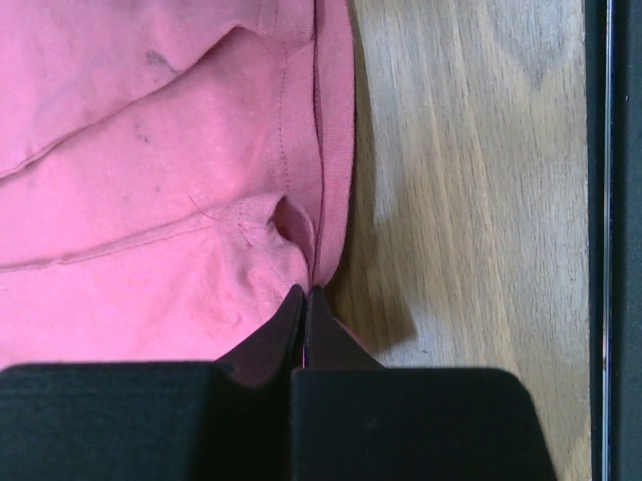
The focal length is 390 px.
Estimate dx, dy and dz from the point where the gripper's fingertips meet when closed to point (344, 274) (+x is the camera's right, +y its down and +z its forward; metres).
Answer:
(0.016, -0.006, 0.027)

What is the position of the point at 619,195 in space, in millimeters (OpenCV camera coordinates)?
(103, -17, 135)

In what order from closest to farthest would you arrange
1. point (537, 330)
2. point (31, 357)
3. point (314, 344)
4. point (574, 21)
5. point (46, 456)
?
point (46, 456) → point (314, 344) → point (574, 21) → point (537, 330) → point (31, 357)

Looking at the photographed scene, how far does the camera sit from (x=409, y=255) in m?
0.164

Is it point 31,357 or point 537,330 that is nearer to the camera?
point 537,330

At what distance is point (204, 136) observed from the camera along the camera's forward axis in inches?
6.96

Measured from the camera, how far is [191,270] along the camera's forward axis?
0.645 feet

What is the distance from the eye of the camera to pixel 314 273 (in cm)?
16.9

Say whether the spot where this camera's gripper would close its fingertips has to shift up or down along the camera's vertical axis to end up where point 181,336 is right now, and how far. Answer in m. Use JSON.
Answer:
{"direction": "down", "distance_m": 0.030}

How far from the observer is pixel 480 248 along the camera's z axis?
154 millimetres

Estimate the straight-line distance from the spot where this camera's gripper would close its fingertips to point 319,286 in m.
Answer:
0.013

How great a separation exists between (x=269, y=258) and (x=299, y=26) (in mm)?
93

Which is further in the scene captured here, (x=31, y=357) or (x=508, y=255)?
(x=31, y=357)

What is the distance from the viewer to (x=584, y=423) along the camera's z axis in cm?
15.6

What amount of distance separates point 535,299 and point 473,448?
0.142 meters

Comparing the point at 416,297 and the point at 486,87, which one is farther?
the point at 416,297

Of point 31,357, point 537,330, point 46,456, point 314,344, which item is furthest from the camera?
point 31,357

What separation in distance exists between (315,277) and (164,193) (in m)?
0.087

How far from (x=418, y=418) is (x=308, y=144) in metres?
0.140

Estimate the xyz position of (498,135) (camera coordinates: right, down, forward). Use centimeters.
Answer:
(6.4, -4.0, 14.3)

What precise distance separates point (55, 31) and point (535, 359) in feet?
0.877

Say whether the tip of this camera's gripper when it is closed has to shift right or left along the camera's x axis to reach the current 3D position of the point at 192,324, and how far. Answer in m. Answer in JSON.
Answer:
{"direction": "left", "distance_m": 0.062}

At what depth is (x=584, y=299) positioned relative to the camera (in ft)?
0.479

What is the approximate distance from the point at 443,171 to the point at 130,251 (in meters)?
0.165

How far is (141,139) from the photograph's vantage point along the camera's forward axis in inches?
7.43

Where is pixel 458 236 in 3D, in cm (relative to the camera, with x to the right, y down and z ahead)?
(5.4, -0.3, 15.6)

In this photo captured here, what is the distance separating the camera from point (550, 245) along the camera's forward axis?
146 mm
